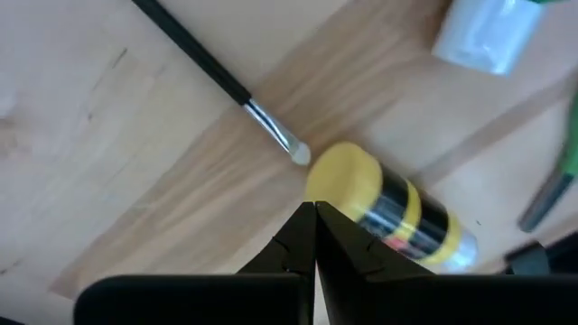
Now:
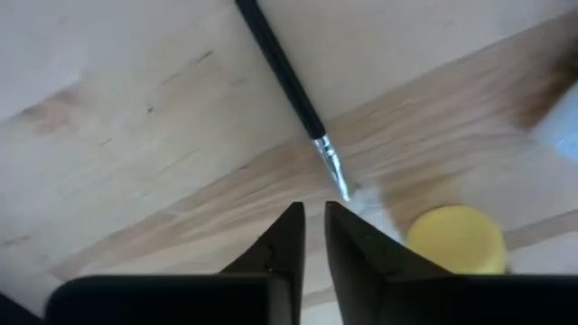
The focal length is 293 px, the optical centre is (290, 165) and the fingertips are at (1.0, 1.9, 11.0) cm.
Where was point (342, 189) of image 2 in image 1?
[286, 146]
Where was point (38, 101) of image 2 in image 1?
out of view
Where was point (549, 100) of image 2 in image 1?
[441, 17]
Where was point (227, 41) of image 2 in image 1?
[137, 36]
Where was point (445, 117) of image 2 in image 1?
[358, 56]
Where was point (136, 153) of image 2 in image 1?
[90, 159]
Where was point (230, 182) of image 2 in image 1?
[185, 165]
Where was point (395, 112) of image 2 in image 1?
[310, 63]
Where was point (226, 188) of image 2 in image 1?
[183, 171]
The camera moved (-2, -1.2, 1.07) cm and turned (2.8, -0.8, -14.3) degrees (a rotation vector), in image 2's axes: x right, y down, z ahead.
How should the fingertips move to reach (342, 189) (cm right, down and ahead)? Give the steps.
Match in image 1: (286, 146)
Lens distortion: small
Without the rotation = (286, 146) rotated by (-2.8, 0.8, 14.3) degrees = (293, 160)
Disparity in x = 293 - 342 = -49 px
Pixels from centre = 293 - 290 = 3 px
Depth = (focal length * move right - pixels from centre * move ahead) / disparity = (293 * (-2) - 3 * 1.07) / (-49) = (-586 - 3.21) / (-49) = -589.21 / (-49) = 12.0 cm
Right of the camera = (x - centre x) * depth / focal length = (342 - 290) * 12.0 / 293 = 2.1 cm
Down from the camera = (y - centre y) * depth / focal length = (189 - 165) * 12.0 / 293 = 1.0 cm
Offset = (right, down, depth) - fingertips = (2.1, 1.0, 12.0) - (1.0, 1.9, 11.0) = (1.1, -0.9, 1.0) cm
Would closing now pinch that exact spot? maybe
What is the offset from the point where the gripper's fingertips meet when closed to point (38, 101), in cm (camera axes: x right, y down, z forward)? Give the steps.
Match in image 1: out of view, so can't triangulate
Depth by eye ~ 9.8 cm
Right of the camera = (x - centre x) * depth / focal length = (38 - 290) * 9.8 / 293 = -8.4 cm
Down from the camera = (y - centre y) * depth / focal length = (101 - 165) * 9.8 / 293 = -2.1 cm
Offset = (right, down, depth) - fingertips = (-8.4, -2.1, 9.8) - (1.0, 1.9, 11.0) = (-9.4, -4.0, -1.2) cm
Would closing now pinch that exact spot? no
